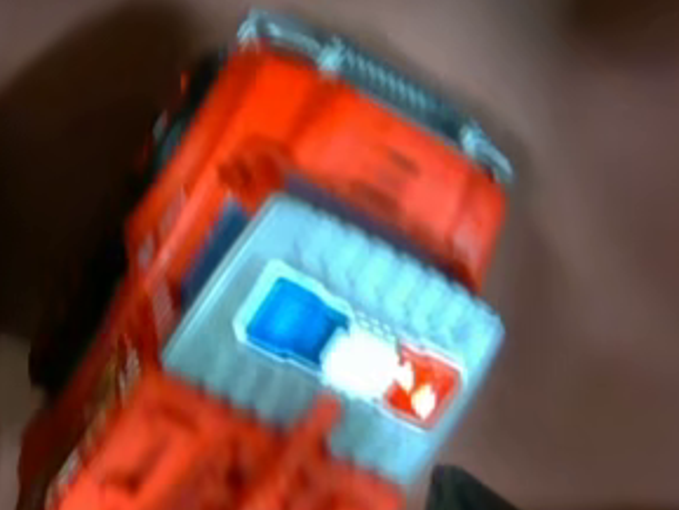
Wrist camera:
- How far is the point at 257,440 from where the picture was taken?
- Its depth is about 9.4 centimetres.
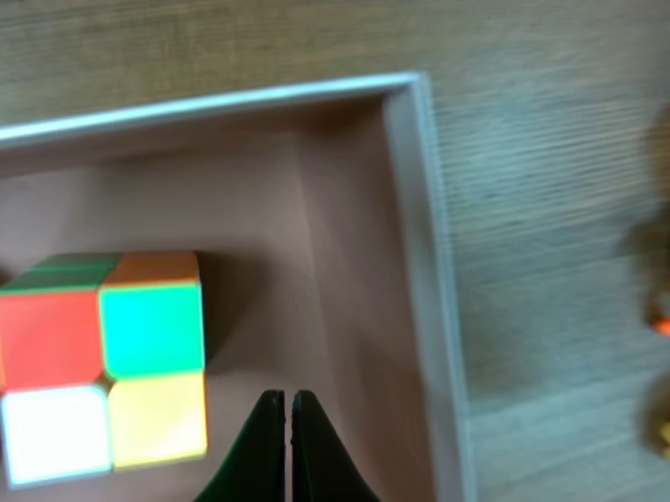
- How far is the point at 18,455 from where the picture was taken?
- Its depth is about 10.5 centimetres.
